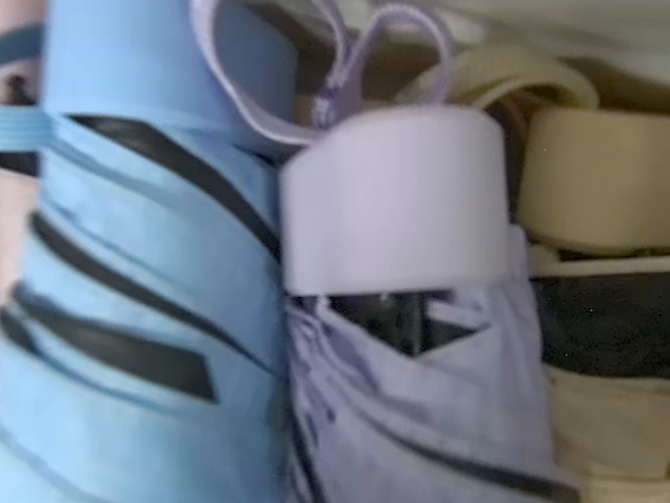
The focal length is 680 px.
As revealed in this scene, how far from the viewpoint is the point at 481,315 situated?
0.325 ft

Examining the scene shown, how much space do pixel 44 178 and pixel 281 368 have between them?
0.158ft

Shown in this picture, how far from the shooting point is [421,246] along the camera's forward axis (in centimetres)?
9.9

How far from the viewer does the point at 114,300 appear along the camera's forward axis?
0.108m

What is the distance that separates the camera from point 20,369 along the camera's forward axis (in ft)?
0.365

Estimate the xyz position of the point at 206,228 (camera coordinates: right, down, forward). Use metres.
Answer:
(-0.020, -0.003, 0.112)

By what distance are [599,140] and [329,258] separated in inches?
2.42

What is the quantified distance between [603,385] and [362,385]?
49mm

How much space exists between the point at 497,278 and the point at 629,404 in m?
0.041

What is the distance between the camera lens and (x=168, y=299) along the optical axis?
0.109 meters

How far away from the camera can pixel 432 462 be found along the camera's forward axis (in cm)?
9.4

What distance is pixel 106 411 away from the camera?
0.105 metres

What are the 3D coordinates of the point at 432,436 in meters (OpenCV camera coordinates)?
(0.014, 0.025, 0.095)

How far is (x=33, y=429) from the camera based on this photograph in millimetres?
109

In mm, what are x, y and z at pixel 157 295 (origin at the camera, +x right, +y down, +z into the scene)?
(-27, 7, 108)

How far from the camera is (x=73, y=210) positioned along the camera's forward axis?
111mm
